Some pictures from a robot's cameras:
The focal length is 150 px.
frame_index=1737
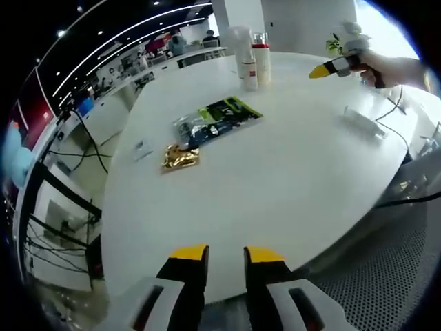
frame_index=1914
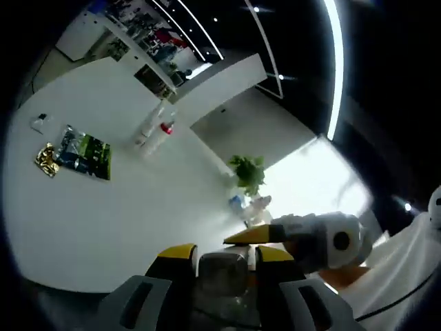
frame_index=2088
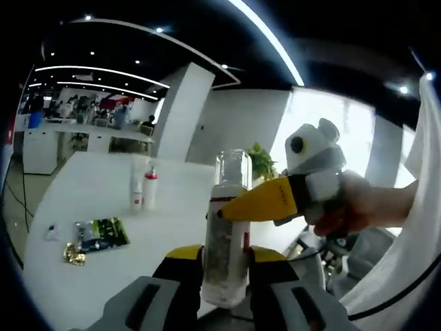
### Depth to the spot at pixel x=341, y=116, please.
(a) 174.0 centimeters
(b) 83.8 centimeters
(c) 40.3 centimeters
a

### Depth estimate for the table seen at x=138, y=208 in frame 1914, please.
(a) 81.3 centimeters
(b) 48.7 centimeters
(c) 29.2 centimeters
c

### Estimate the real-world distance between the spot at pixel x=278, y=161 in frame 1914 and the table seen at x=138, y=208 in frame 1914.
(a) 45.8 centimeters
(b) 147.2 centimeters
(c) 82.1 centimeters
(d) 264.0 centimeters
d

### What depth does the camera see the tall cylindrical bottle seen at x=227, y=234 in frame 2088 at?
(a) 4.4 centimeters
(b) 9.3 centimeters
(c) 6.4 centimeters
b

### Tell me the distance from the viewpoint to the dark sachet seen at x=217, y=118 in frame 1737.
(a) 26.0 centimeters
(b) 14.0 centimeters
a

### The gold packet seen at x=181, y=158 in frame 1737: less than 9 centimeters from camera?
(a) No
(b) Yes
a

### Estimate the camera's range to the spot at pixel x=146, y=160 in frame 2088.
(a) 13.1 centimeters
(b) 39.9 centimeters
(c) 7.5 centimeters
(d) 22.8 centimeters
b

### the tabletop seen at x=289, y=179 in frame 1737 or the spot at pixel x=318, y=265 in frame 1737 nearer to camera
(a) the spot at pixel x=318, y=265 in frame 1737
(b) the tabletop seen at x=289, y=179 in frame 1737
a

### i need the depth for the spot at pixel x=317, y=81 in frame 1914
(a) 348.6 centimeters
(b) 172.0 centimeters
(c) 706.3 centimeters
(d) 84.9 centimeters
b

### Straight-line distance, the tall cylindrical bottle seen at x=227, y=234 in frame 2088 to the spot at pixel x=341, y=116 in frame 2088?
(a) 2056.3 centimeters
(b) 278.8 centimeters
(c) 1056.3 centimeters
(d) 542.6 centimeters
b

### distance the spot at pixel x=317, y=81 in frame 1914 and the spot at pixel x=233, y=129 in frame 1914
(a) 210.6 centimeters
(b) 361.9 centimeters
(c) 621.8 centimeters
a

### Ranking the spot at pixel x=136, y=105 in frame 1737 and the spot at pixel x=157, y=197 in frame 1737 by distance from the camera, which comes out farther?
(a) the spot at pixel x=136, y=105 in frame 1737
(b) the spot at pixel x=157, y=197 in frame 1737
a

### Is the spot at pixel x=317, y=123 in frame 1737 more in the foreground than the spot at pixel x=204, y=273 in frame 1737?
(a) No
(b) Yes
a

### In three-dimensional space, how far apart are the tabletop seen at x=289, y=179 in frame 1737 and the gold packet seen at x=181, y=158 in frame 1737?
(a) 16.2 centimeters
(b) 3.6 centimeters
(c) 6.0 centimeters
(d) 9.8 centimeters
a

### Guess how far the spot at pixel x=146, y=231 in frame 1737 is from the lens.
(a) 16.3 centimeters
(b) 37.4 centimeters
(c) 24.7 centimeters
a

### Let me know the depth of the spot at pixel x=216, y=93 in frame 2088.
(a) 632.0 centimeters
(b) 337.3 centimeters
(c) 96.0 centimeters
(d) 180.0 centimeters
b

